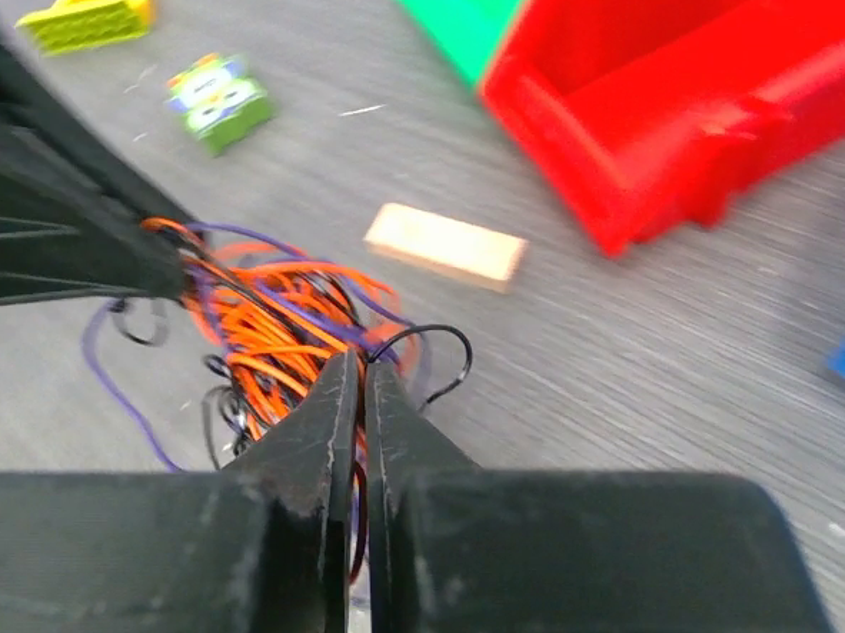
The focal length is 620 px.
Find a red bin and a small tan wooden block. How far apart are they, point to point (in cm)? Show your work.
Red bin: at (688, 69), depth ≈ 32.5 cm
Small tan wooden block: at (413, 236), depth ≈ 30.8 cm
Offset across the image ≈ 17.3 cm
Depth offset = 32.5 − 30.8 = 1.7 cm
Straight-line distance = √(offset across the image² + depth offset²) = √(17.3² + 1.7²) = 17.4 cm
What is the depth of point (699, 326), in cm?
26.5
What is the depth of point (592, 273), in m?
0.29
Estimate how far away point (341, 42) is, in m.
0.41
